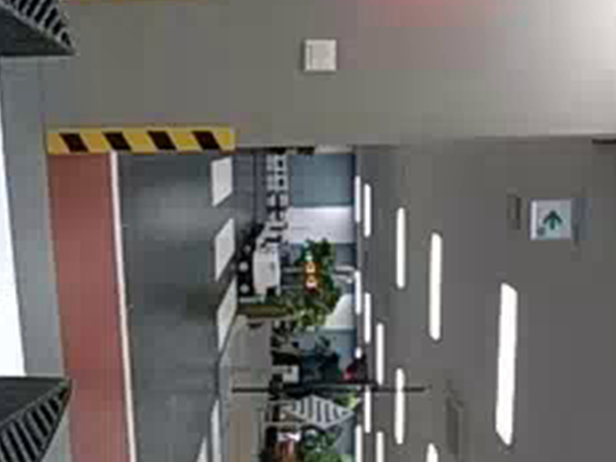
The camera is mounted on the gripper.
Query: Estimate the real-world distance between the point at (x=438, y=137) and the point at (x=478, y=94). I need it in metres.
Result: About 0.23 metres.
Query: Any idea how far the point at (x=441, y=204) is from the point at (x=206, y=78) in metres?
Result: About 4.80 metres.
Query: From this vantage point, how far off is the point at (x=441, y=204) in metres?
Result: About 6.71 metres.
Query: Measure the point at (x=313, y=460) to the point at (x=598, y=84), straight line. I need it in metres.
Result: About 9.02 metres.
